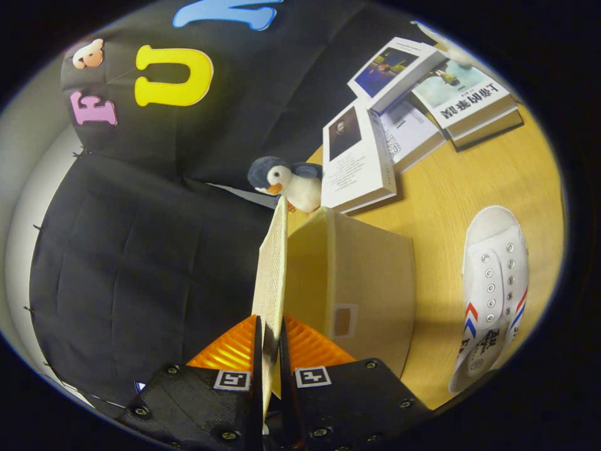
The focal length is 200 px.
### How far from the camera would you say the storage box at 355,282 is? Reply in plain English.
180 millimeters or so.

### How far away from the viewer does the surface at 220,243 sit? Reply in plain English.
990 millimeters.

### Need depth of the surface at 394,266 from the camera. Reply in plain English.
Maybe 226 millimeters.

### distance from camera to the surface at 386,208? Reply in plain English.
I'd estimate 355 millimeters.

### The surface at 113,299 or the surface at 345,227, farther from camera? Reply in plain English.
The surface at 113,299.

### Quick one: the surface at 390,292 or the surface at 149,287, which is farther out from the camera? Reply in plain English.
My answer is the surface at 149,287.

